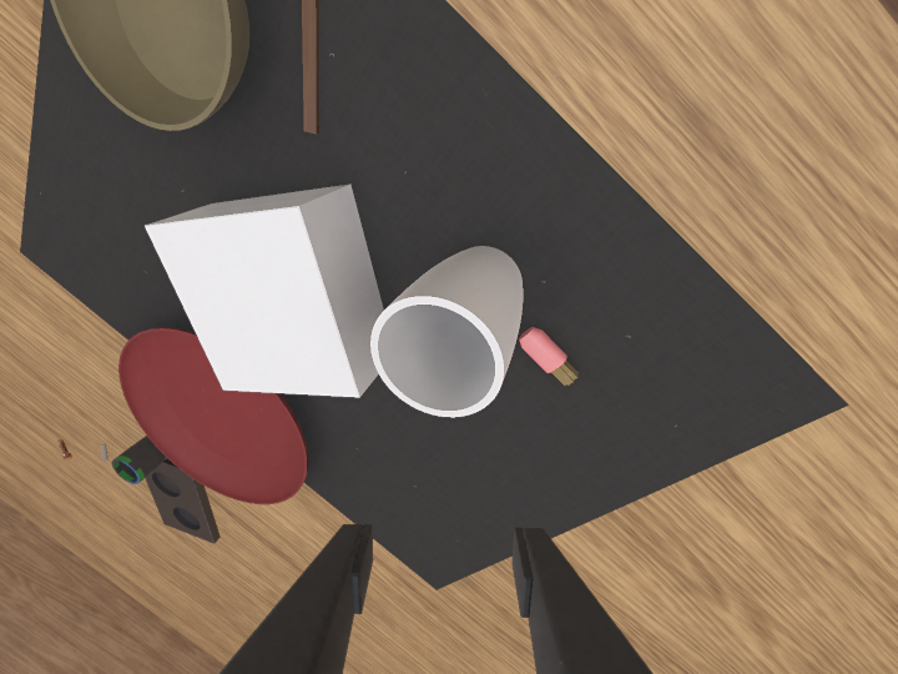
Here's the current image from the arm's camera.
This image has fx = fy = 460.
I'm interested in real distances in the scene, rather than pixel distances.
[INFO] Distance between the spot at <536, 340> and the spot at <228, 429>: 13.9 in
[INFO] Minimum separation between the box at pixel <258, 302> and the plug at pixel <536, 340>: 4.0 in
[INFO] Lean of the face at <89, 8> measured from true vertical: 25°
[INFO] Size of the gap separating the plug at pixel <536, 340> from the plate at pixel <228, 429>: 8.6 in
